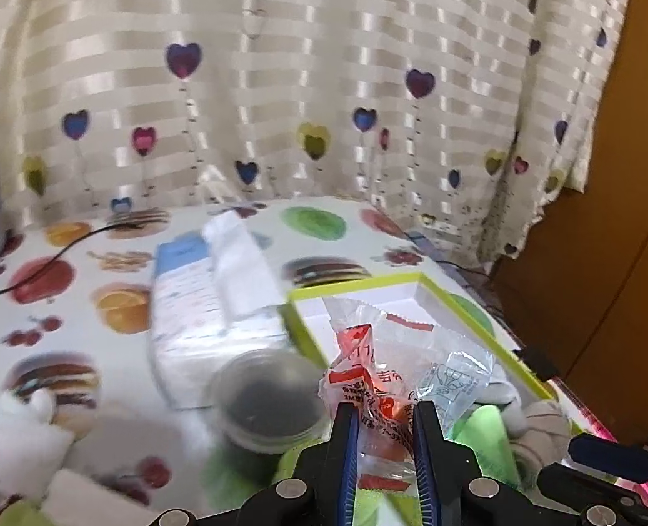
Question: Distance from camera to the spot at pixel <312, 485>: does it exceed 4 centimetres? Write 1 for yes and 0 for no.
Answer: 1

Question: how about the tissue pack at <215, 302>, is it farther than 50 centimetres from the camera
Write 1 for yes and 0 for no.
Answer: 0

Question: Need depth of the lidded dark jar at <268, 399> from the camera. (in centimeters) Just the number.
Answer: 20.5

Question: Estimate the distance from the camera to the spot at pixel <120, 168>. (in centimeters) Just the number.
Answer: 54.9

